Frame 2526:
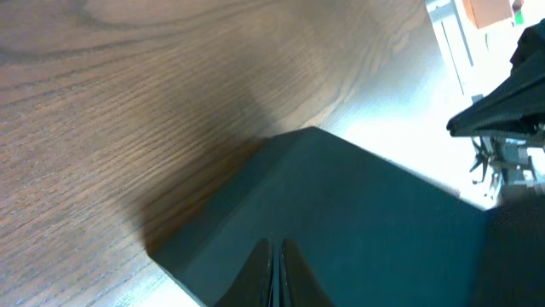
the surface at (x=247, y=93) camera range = 36.2 centimeters
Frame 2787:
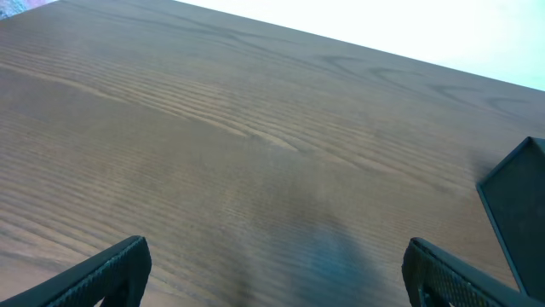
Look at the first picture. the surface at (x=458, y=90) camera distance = 82.6 centimeters
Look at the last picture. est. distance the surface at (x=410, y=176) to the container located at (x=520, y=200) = 9.9 centimeters
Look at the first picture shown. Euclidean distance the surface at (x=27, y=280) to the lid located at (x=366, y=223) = 27.7 centimeters
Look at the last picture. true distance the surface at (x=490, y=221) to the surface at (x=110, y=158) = 40.1 centimeters
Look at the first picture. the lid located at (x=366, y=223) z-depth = 23.2 centimeters
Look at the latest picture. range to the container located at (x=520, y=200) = 25.9 centimeters
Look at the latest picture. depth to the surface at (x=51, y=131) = 29.3 centimeters
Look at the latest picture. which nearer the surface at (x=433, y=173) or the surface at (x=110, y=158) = the surface at (x=110, y=158)
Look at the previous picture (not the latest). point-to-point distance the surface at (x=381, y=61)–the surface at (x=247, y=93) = 35.0 centimeters
